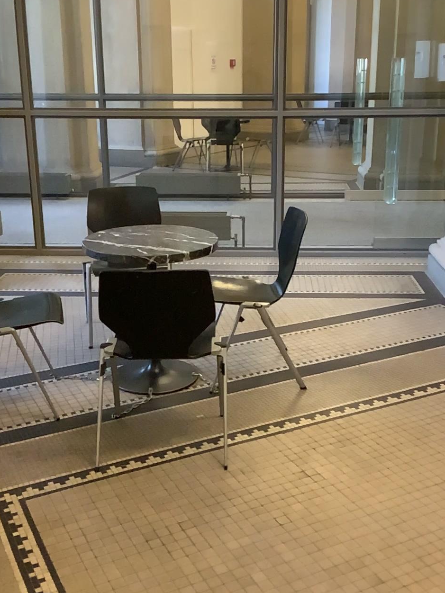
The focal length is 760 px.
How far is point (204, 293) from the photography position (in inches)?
112

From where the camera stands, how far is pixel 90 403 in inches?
138

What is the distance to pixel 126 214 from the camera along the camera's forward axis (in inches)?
174

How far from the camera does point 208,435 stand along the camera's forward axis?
3.22 m

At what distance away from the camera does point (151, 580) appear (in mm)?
2324

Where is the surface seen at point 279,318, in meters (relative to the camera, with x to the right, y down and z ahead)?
(0.34, 0.13, 4.60)

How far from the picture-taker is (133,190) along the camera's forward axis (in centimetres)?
452

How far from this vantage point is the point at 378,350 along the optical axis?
13.5 feet

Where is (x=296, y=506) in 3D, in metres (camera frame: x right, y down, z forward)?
(0.26, 0.75, 2.70)

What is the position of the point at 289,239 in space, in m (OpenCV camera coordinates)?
(0.32, -0.27, 3.59)

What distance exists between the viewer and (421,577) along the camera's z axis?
2322 millimetres

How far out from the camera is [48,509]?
270cm

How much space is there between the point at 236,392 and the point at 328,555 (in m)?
1.28
